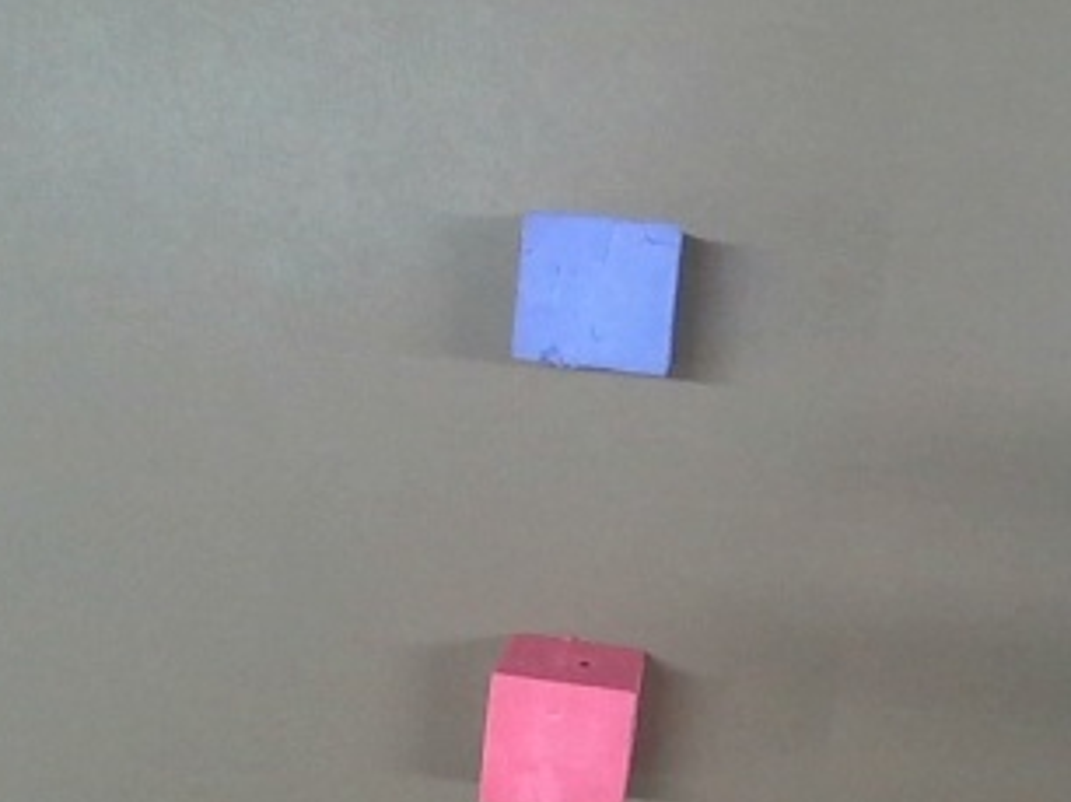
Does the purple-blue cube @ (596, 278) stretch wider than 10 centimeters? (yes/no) No.
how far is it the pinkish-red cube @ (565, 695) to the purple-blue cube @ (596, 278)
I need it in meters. Straight line: 0.169 meters.
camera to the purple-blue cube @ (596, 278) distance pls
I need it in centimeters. Around 53.0 centimeters.
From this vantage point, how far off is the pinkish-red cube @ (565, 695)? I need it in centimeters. Depth: 55.5 centimeters.
